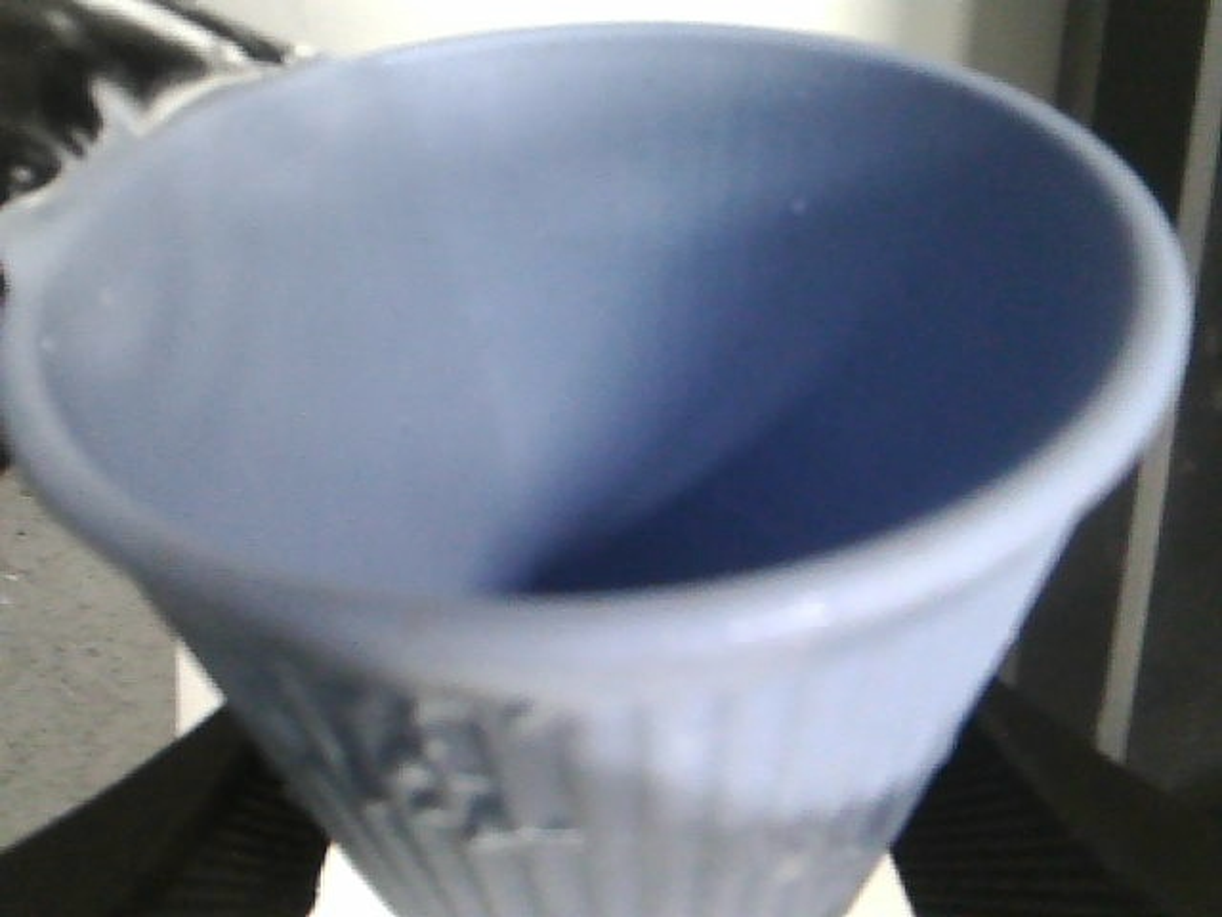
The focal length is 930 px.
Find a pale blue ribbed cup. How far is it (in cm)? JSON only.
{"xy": [600, 421], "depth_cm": 12.5}
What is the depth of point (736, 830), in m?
0.067
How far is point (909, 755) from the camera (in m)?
0.074
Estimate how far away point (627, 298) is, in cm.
11.6
